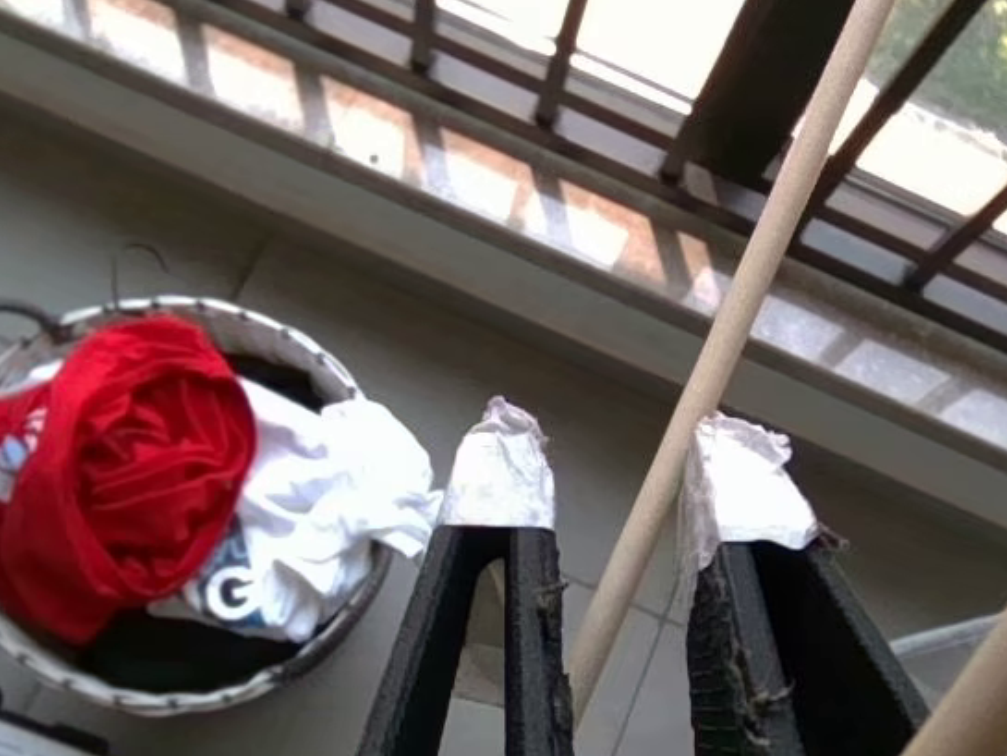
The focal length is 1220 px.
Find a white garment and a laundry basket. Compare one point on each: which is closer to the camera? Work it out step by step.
White garment: at (340, 498), depth ≈ 94.1 cm
Laundry basket: at (252, 335), depth ≈ 105.0 cm
Compare the depths: 94.1 < 105.0
Closer to the camera: white garment
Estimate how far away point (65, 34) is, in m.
1.16
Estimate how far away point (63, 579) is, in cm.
92.5
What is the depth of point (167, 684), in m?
0.99
